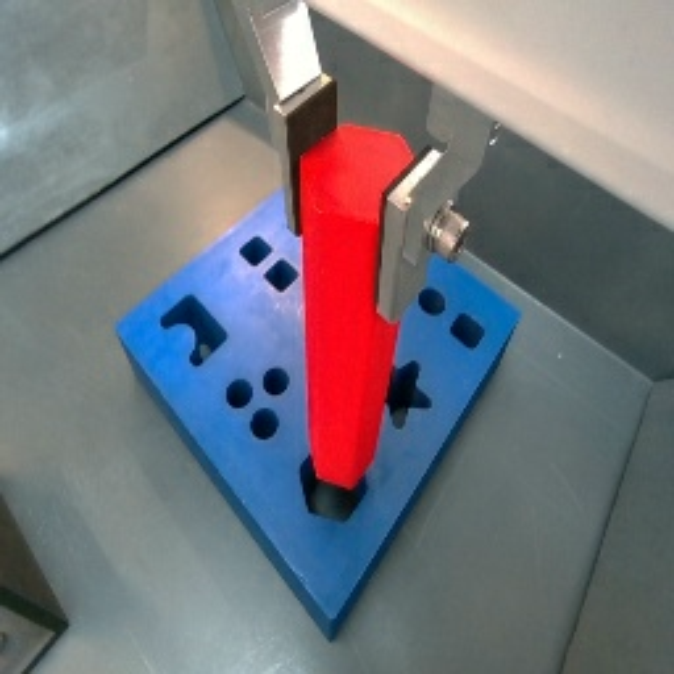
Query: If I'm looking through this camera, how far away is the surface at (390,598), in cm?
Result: 27.0 cm
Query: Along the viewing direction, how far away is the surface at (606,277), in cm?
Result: 34.7 cm
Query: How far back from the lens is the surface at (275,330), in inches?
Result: 12.3 in
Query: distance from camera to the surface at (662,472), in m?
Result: 0.282 m
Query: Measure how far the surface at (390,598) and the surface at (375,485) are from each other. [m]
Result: 0.063 m
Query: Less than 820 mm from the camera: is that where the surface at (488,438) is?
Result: yep
